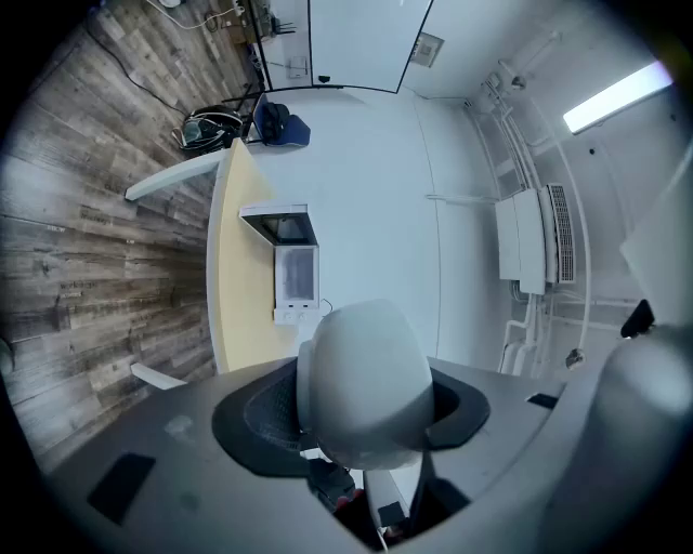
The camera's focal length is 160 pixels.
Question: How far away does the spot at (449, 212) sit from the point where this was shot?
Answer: 4.7 feet.

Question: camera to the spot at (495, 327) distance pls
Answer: 5.0 feet.

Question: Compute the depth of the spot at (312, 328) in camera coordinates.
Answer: 4.4 feet.

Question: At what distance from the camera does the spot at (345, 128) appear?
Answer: 4.4 feet.

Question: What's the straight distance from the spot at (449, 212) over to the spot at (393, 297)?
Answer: 3.4 feet.

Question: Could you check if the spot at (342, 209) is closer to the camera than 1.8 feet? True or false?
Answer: False.

